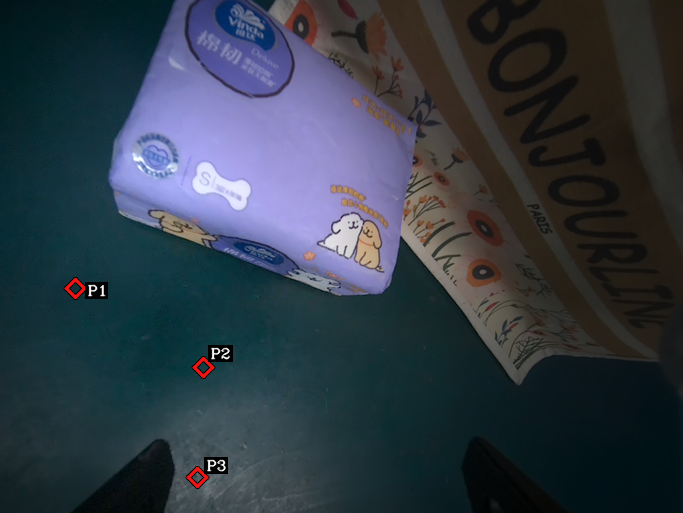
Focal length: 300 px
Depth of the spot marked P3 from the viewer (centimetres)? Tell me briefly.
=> Maybe 14.8 cm.
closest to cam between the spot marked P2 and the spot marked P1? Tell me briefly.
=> I'd say the spot marked P1.
